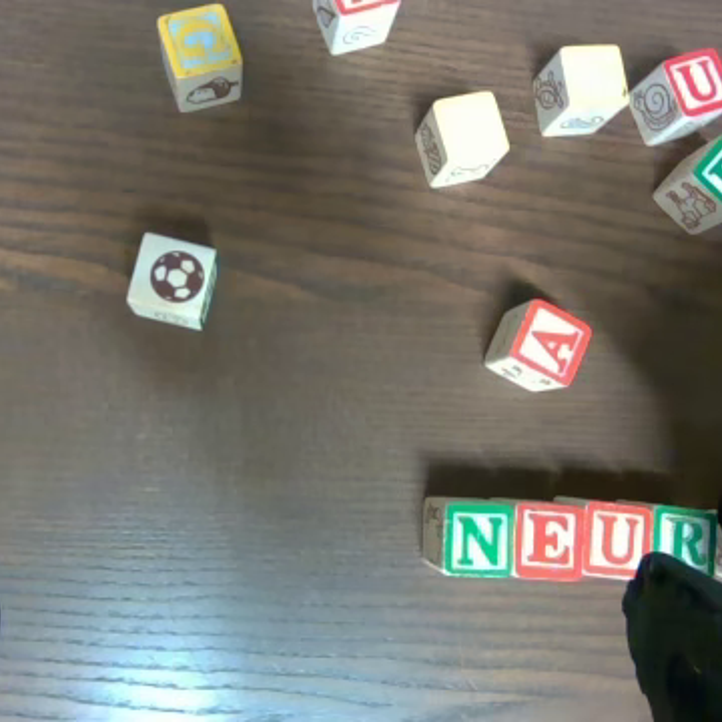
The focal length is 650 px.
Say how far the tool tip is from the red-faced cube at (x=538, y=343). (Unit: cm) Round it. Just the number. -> 21
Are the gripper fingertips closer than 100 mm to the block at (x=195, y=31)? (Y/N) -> N
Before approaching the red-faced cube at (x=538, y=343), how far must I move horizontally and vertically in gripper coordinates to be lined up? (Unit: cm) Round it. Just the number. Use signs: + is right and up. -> [10, -4]
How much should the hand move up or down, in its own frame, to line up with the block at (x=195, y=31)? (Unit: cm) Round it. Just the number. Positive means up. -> 8
